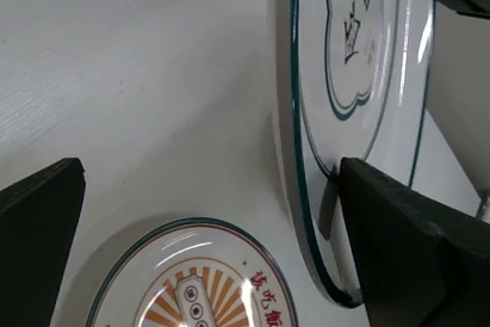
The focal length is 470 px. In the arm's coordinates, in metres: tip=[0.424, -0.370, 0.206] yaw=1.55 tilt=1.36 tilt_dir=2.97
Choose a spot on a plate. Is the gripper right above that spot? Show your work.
Plate: pixel (193, 315)
Going straight down, the gripper lands at: (206, 167)
Error right in the picture: about 0.115 m (as if seen from straight overhead; perspective puts the point's pixel left of the landing spot)
Error up in the picture: about -0.041 m
Picture right, in the arm's axes = (cos(yaw), sin(yaw)) = (cos(1.55), sin(1.55)) = (0.021, 1.000)
Picture up, in the arm's axes = (-sin(yaw), cos(yaw)) = (-1.000, 0.021)
Move = error right * picture right + error up * picture up = 0.115 * (0.021, 1.000) + (-0.041) * (-1.000, 0.021) = (0.043, 0.114) m
New position = tip + move = (0.424, -0.370) + (0.043, 0.114) = (0.467, -0.256) m
Distance to move = sqrt(0.043^2 + 0.114^2) = 0.122 m
Lined up (within 0.02 m)? 0.122 >= 0.02, so no
